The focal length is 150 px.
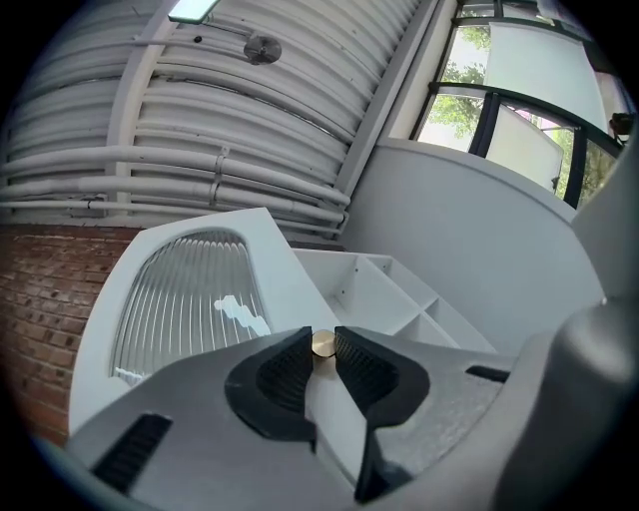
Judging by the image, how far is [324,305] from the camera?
0.142 metres

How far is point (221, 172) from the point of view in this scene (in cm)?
68.8

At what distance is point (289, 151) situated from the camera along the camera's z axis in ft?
3.710

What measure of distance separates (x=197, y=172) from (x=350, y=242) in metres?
1.394

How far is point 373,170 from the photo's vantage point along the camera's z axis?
1270 mm

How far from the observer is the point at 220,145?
2.750ft

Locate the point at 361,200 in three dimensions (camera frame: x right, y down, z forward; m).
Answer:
(0.402, -0.513, 1.376)

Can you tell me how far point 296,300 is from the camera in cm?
14.2

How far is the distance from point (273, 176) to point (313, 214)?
40.7 centimetres

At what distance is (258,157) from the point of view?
104.1 centimetres

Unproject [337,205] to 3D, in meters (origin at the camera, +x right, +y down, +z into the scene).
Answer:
(0.171, -0.462, 1.396)

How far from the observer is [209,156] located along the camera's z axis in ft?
1.983

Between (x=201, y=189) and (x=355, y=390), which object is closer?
(x=355, y=390)

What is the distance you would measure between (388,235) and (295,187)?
796mm

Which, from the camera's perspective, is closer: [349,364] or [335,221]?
[349,364]

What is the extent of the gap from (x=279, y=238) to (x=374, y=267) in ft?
1.502

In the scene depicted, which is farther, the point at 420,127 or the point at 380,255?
the point at 420,127
